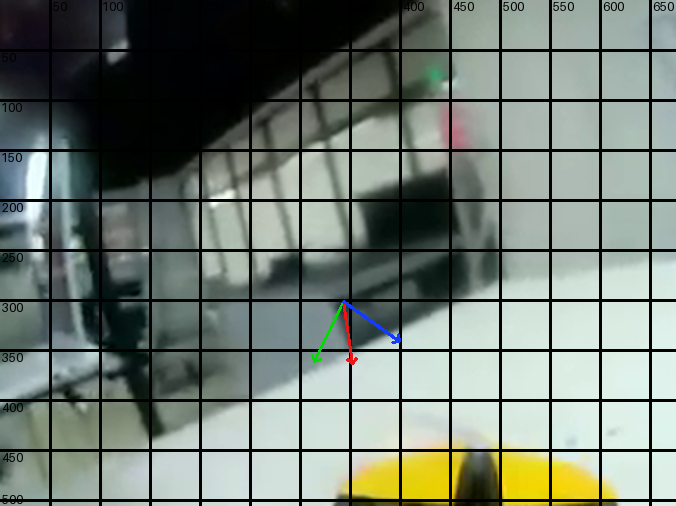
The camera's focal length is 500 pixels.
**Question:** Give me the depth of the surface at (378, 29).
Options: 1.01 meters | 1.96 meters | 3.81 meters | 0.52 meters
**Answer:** 3.81 meters

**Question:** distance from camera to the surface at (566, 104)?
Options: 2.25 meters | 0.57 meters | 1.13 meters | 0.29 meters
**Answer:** 2.25 meters

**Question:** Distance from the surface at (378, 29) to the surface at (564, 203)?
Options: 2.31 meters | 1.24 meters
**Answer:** 2.31 meters

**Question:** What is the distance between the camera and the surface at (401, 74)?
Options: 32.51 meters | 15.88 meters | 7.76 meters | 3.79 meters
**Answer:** 3.79 meters

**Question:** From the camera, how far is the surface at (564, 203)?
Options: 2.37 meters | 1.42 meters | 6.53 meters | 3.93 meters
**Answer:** 2.37 meters

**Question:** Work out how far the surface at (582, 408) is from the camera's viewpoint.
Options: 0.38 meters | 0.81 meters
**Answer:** 0.38 meters

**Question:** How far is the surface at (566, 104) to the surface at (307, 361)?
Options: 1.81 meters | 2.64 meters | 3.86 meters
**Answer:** 1.81 meters

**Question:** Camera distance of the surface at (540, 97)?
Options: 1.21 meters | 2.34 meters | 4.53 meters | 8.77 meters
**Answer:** 2.34 meters

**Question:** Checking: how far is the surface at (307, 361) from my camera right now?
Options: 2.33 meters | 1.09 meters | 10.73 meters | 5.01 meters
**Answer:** 2.33 meters

